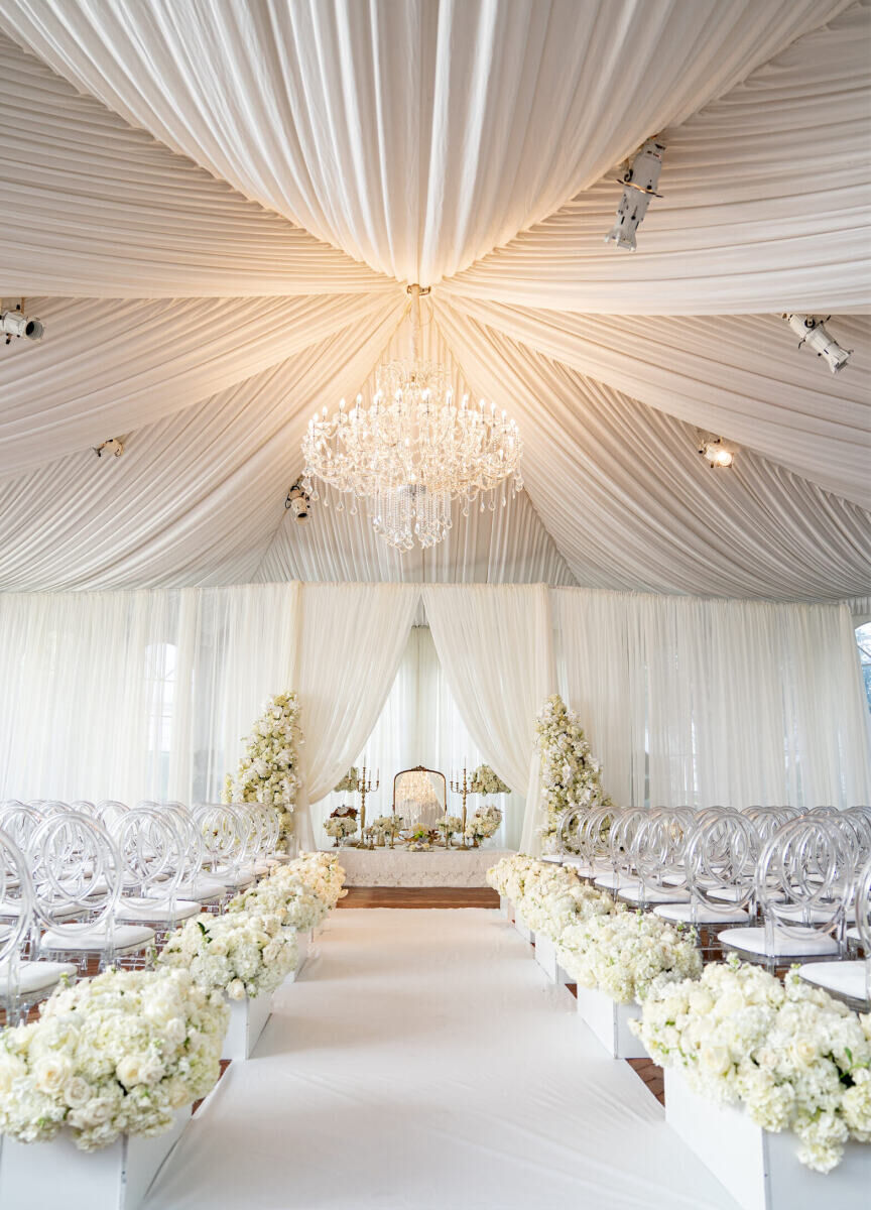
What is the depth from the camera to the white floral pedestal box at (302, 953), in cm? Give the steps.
Edges: (302, 933), (294, 981)
Real size across the view ~ 35.1 cm
Size in the image = sqrt((302 - 294)**2 + (981 - 933)**2) = 49 px
Focal length ~ 850 px
Distance from the camera = focal length * real size / size in the image = 850 * 35.1 / 49 = 608.9 cm
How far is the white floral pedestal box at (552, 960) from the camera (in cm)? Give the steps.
Edges: (538, 934), (563, 985)
Real size across the view ~ 37.3 cm
Size in the image = sqrt((563 - 538)**2 + (985 - 934)**2) = 57 px
Distance from the camera = focal length * real size / size in the image = 850 * 37.3 / 57 = 556.2 cm
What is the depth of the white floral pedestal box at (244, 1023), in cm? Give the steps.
Edges: (249, 997), (242, 1061)
Real size across the view ~ 29.4 cm
Size in the image = sqrt((249 - 242)**2 + (1061 - 997)**2) = 64 px
Distance from the camera = focal length * real size / size in the image = 850 * 29.4 / 64 = 390.5 cm
